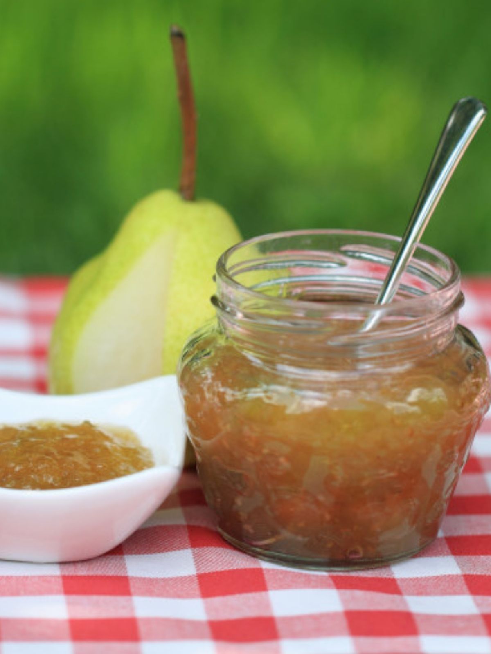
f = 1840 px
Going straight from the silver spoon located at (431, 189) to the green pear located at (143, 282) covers 9 cm.
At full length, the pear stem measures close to 5 cm.
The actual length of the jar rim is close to 6 cm.
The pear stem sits 53 cm from the camera.
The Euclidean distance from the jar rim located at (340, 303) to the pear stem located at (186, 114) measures 9 cm.
